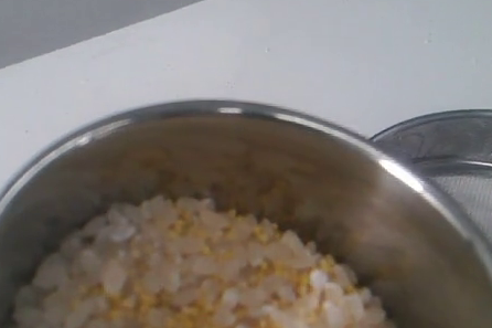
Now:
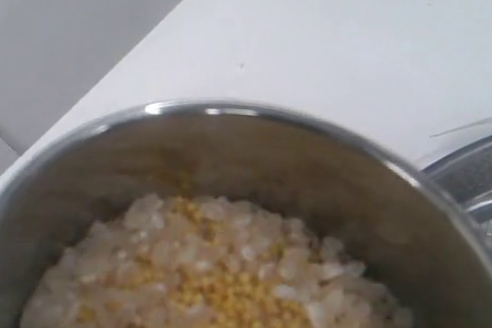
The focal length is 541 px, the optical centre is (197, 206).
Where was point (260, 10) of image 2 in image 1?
[286, 22]
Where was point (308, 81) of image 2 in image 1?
[317, 74]
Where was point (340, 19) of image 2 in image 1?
[345, 47]
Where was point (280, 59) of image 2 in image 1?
[298, 55]
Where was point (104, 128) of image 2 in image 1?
moved
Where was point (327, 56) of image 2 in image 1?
[333, 64]
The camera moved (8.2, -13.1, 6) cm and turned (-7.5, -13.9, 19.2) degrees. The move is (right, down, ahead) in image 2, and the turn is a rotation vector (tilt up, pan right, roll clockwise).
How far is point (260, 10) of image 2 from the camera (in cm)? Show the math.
Match in image 1: (286, 22)
Lens distortion: small
With the camera's turn undone = (286, 22) rotated by (7.5, 13.9, -19.2) degrees = (348, -120)
Parallax in y = -120 - 10 = -130 px
Pixels from centre = -120 - 206 = -326 px
Depth = (focal length * move down - pixels from centre * move ahead) / parallax = (541 * (-13.1) - (-326) * 6) / (-130) = (-7087.1 - (-1956)) / (-130) = -5131.1 / (-130) = 39.5 cm
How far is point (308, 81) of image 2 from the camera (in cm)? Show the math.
Match in image 1: (317, 74)
Lens distortion: small
With the camera's turn undone = (317, 74) rotated by (7.5, 13.9, -19.2) degrees = (401, -78)
Parallax in y = -78 - 81 = -159 px
Pixels from centre = -78 - 206 = -284 px
Depth = (focal length * move down - pixels from centre * move ahead) / parallax = (541 * (-13.1) - (-284) * 6) / (-159) = (-7087.1 - (-1704)) / (-159) = -5383.1 / (-159) = 33.9 cm
